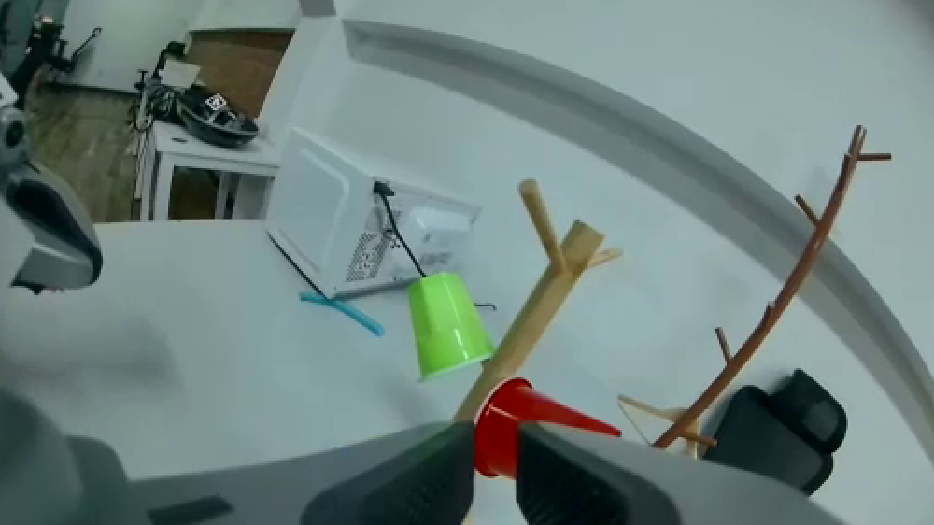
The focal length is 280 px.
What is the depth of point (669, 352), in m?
0.81
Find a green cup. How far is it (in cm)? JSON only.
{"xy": [449, 331], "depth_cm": 20.8}
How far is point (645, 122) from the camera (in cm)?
72.6
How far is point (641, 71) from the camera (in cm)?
62.8
